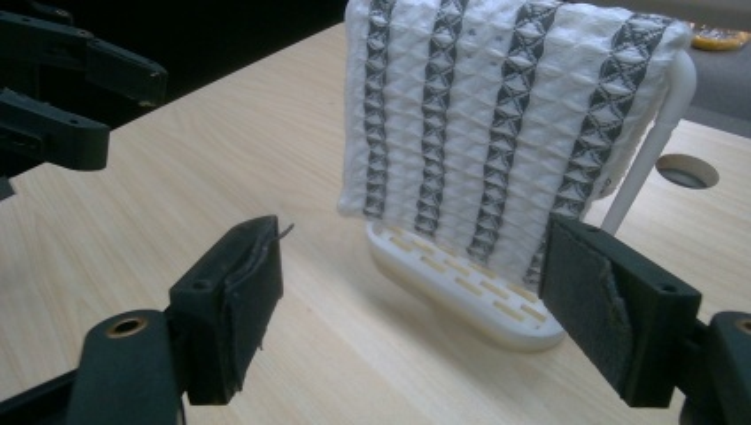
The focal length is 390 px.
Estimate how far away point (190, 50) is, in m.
0.935
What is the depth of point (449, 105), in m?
0.181
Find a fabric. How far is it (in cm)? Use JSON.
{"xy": [507, 89], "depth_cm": 16.0}
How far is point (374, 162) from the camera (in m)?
0.231
